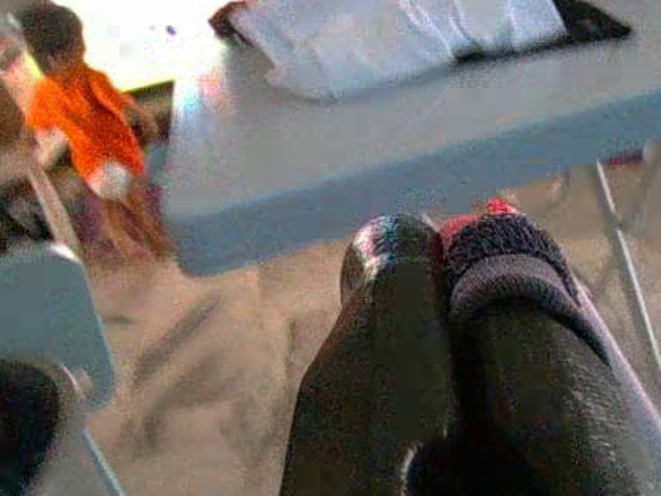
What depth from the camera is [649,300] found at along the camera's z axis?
1.095m

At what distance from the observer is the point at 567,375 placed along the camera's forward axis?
0.197 ft

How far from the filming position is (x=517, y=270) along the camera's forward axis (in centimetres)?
7.2

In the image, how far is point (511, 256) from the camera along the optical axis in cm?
7.5

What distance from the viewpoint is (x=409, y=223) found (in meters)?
0.085

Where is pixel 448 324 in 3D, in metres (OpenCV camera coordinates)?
(0.013, 0.008, 0.070)

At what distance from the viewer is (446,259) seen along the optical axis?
7.9 centimetres

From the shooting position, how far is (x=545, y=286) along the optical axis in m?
0.069

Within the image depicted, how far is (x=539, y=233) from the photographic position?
8.0 centimetres

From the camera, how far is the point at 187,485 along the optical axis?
1027 millimetres

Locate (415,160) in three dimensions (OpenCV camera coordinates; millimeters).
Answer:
(44, -44, 322)
